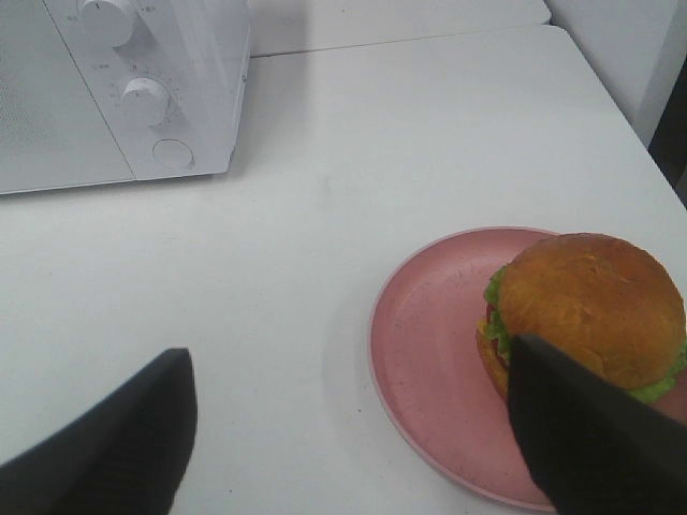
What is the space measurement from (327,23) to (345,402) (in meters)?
0.56

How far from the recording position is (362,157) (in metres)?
0.56

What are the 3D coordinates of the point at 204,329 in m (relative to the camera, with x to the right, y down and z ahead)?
(-0.112, 0.076, 0.434)

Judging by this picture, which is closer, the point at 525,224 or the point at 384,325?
the point at 384,325

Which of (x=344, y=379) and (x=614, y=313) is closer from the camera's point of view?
(x=614, y=313)

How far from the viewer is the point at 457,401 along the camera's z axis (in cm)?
37.0

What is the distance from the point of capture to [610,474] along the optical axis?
0.08 metres

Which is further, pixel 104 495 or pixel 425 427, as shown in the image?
pixel 425 427

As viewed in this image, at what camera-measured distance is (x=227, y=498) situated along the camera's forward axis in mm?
348

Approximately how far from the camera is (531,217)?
0.48 m

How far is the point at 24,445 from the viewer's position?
0.38 meters

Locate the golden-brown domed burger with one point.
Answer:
(590, 306)

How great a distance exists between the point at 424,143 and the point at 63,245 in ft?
1.22

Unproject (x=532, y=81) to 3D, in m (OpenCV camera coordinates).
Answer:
(0.218, -0.180, 0.624)

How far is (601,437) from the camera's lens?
8.3 centimetres

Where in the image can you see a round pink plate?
[430, 343]

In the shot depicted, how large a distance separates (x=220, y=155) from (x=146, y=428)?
453 mm

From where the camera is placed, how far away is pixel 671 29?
1.682ft

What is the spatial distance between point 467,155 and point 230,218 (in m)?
0.25
